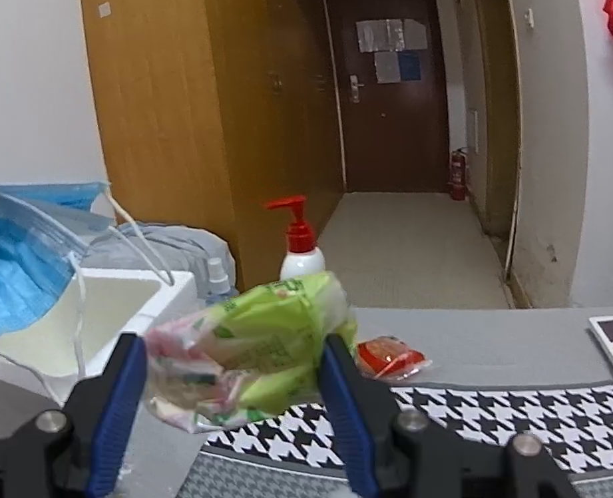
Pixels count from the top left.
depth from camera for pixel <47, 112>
Pixel <47, 112> lies at roughly 48.9 in from the camera.
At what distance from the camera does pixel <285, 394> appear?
As far as I can tell, pixel <285, 394> is 4.5 in from the camera.
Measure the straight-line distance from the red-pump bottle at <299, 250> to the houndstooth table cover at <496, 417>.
A straight line from the red-pump bottle at <299, 250> to the houndstooth table cover at <496, 417> would be 10.5 in long.
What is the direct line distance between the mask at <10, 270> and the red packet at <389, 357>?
The mask at <10, 270> and the red packet at <389, 357> are 14.6 in apart.
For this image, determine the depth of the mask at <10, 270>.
The mask at <10, 270> is at a depth of 6.7 in.
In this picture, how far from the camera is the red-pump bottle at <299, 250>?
The z-distance from the camera to the red-pump bottle at <299, 250> is 15.7 in.
